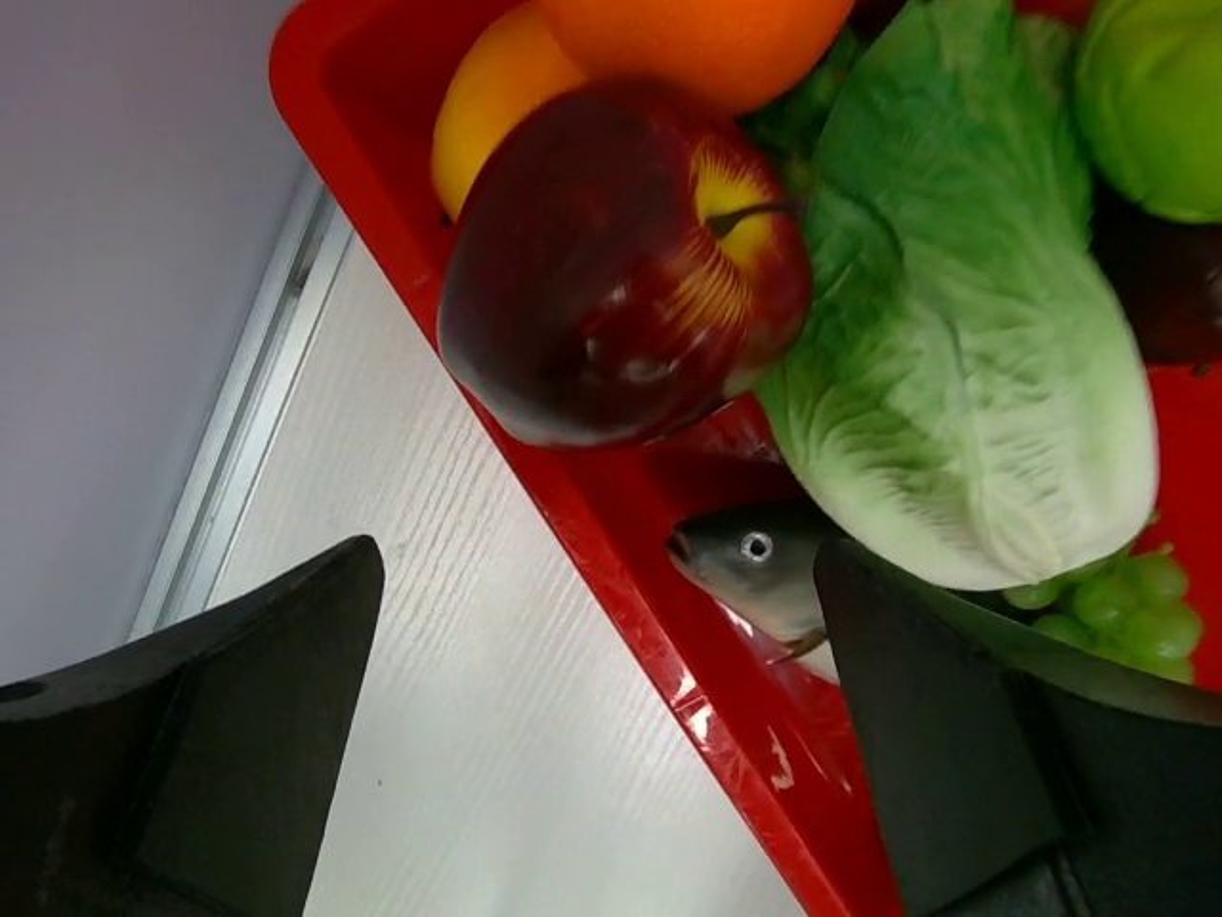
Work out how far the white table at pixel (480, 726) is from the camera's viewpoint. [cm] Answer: 31.0 centimeters.
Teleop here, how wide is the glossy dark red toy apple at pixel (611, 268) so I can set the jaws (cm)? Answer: 8.2 centimeters.
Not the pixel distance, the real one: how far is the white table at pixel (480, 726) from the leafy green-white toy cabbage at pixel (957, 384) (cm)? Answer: 22.9 centimeters.
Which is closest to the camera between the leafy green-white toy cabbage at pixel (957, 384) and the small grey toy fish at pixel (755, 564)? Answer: The leafy green-white toy cabbage.
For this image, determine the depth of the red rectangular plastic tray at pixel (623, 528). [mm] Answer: 224 millimeters.
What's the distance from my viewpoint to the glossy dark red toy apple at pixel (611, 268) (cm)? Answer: 14.4 centimeters.
